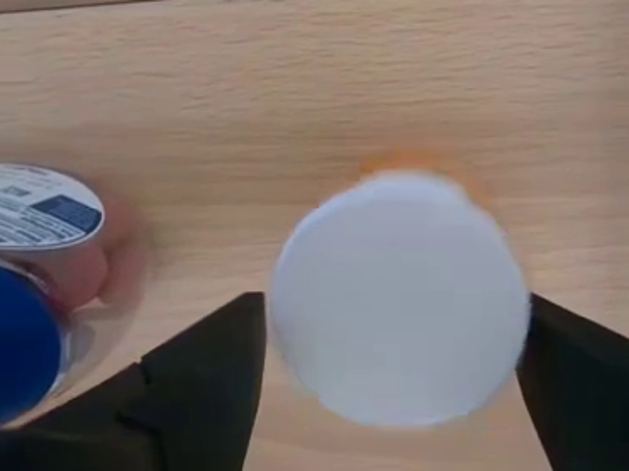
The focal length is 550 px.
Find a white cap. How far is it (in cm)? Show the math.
Location: (400, 300)
Edges: (342, 194), (454, 417)
Size in the image = √((454 - 342)² + (417 - 194)²) = 250 px
Actual size ≈ 4.0 cm
Depth = focal length · actual size / size in the image = 550 · 4.0 / 250 = 8.8 cm
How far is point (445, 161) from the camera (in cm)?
16.1
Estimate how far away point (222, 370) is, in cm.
7.8
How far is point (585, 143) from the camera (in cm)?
15.9
